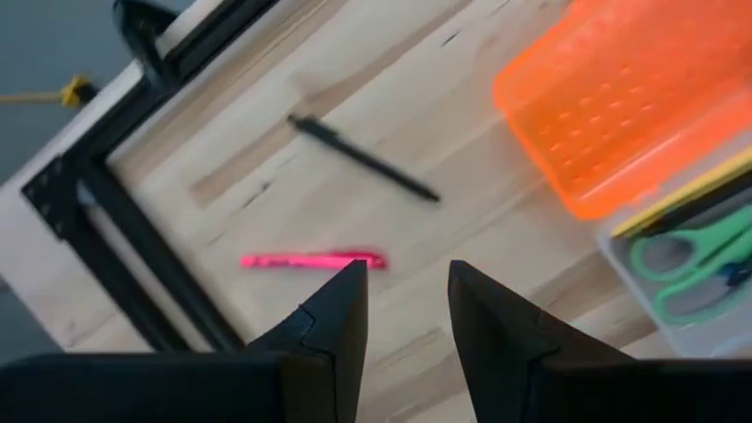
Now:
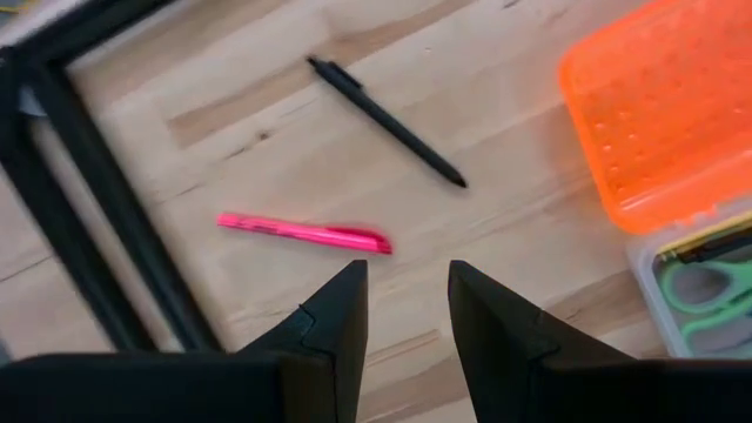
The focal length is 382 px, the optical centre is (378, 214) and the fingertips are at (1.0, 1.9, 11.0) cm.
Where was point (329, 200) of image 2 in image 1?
[328, 230]
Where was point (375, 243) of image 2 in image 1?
[372, 261]
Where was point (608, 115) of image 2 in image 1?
[549, 119]
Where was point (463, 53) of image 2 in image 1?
[415, 89]
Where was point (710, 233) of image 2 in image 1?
[665, 206]
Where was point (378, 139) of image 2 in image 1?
[358, 172]
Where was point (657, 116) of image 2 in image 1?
[593, 112]
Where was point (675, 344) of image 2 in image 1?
[649, 312]
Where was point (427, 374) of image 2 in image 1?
[429, 372]
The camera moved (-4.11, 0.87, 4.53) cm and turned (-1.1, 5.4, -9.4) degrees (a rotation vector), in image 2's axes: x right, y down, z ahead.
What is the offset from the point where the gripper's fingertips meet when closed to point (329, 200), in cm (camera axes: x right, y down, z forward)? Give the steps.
In image 1: (328, 230)
Lens distortion: small
Without the rotation = (328, 230) rotated by (1.1, -5.4, 9.4) degrees = (290, 211)
Shift in x = 290 - 329 = -39 px
Pixels from centre = 290 - 378 = -88 px
Depth = (focal length * move right - pixels from centre * move ahead) / shift = (382 * (-4.11) - (-88) * 4.53) / (-39) = (-1570.02 - (-398.64)) / (-39) = -1171.38 / (-39) = 30.0 cm
Right of the camera = (x - centre x) * depth / focal length = (329 - 378) * 30.0 / 382 = -3.8 cm
Down from the camera = (y - centre y) * depth / focal length = (200 - 214) * 30.0 / 382 = -1.1 cm
Offset = (right, down, depth) - fingertips = (-3.8, -1.1, 30.0) - (1.0, 1.9, 11.0) = (-4.8, -3.0, 19.0) cm
Would the fingertips close on that exact spot? no
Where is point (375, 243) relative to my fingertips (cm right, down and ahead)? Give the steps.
In image 1: (372, 261)
Lens distortion: small
Without the rotation = (372, 261) rotated by (1.1, -5.4, 9.4) degrees = (329, 249)
Shift in x = 329 - 375 = -46 px
Pixels from centre = 329 - 378 = -49 px
Depth = (focal length * move right - pixels from centre * move ahead) / shift = (382 * (-4.11) - (-49) * 4.53) / (-46) = (-1570.02 - (-221.97)) / (-46) = -1348.05 / (-46) = 29.3 cm
Right of the camera = (x - centre x) * depth / focal length = (375 - 378) * 29.3 / 382 = -0.2 cm
Down from the camera = (y - centre y) * depth / focal length = (243 - 214) * 29.3 / 382 = 2.2 cm
Offset = (right, down, depth) - fingertips = (-0.2, 2.2, 29.3) - (1.0, 1.9, 11.0) = (-1.2, 0.3, 18.3) cm
Would the fingertips close on that exact spot? no
